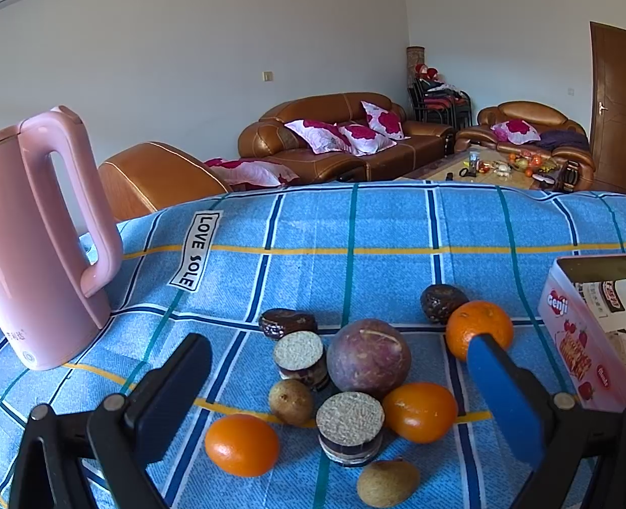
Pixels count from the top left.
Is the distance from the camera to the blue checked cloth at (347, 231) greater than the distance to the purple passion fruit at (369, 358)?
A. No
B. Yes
B
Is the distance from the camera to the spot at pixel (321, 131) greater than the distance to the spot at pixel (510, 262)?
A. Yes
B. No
A
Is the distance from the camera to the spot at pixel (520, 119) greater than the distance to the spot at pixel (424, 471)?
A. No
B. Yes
B
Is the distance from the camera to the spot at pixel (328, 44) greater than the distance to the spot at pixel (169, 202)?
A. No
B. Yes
B
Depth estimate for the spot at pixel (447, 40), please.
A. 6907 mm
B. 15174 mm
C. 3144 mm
C
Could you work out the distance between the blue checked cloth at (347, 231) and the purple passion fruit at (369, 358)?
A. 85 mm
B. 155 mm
B
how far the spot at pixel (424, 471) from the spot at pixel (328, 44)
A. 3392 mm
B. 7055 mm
A
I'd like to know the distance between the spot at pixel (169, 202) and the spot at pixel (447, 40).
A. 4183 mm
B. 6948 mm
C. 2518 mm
A
